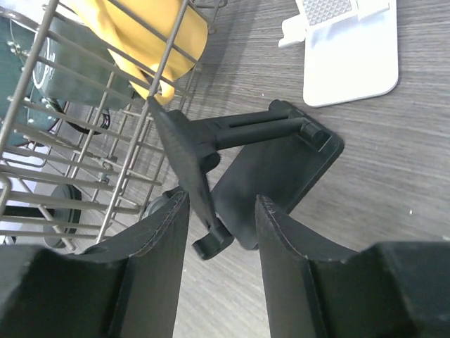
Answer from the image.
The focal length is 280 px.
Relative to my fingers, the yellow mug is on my left.
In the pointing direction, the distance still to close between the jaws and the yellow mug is 5.1 inches.
